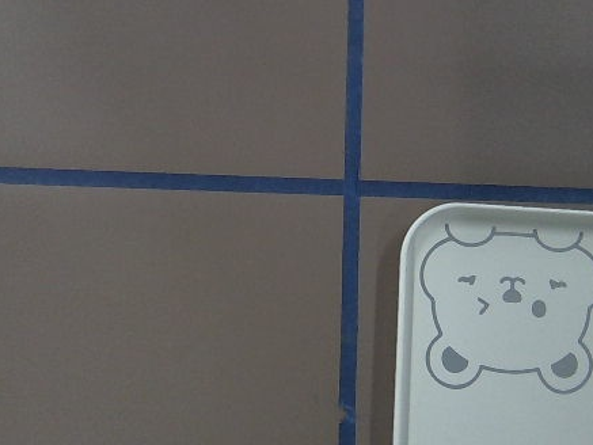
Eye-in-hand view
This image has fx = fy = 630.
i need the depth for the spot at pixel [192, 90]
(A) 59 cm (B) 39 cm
B
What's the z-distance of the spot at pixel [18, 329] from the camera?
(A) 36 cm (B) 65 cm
A
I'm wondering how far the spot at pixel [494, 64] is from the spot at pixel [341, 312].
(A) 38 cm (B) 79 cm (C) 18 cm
C
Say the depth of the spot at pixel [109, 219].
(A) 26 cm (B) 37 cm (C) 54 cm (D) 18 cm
B
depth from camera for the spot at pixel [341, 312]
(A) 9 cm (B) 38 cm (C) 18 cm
B
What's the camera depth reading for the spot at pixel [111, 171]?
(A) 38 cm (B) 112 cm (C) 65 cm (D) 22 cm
A
